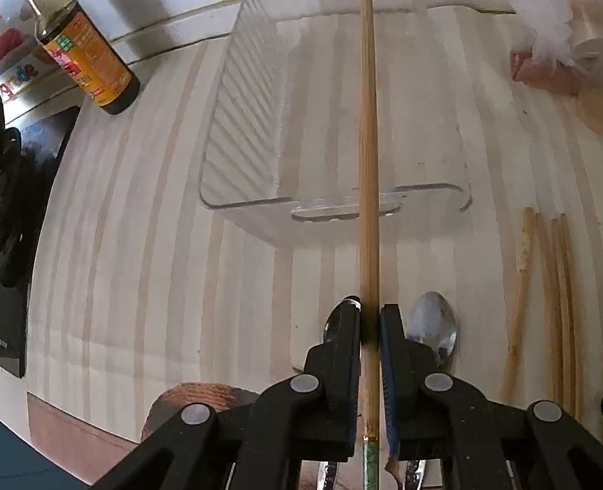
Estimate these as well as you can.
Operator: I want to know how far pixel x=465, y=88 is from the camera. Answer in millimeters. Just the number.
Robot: 282
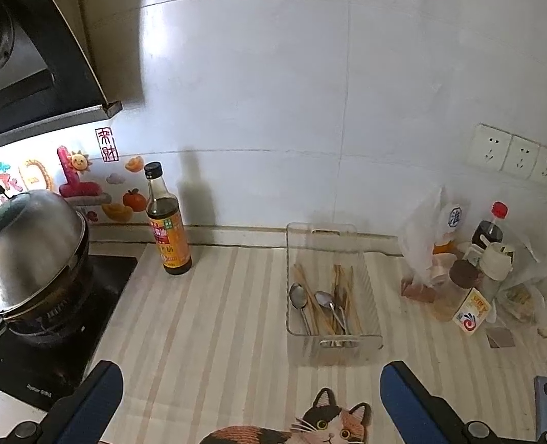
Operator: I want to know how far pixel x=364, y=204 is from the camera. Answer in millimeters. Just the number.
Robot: 633
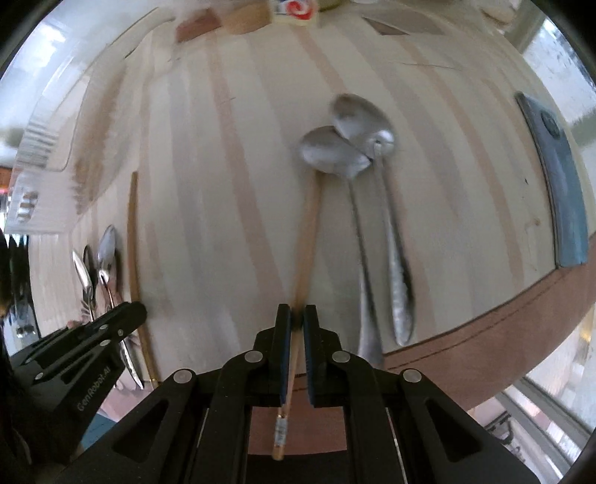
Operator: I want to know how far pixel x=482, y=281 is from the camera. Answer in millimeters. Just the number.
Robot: 104
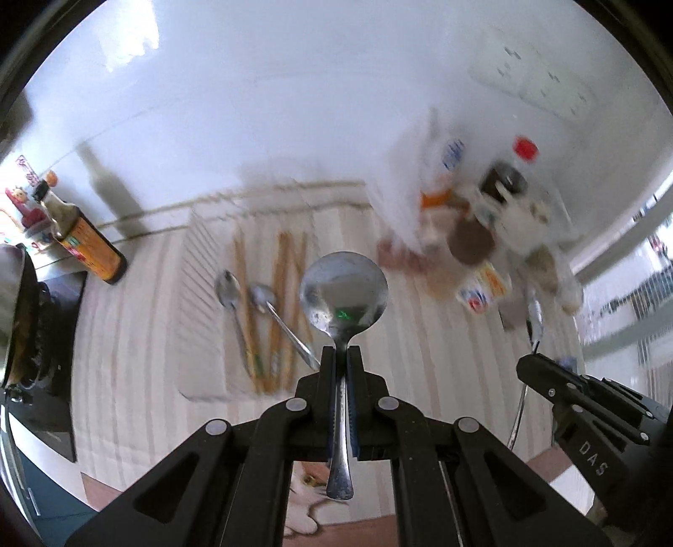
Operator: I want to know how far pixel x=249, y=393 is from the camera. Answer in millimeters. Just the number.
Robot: 294
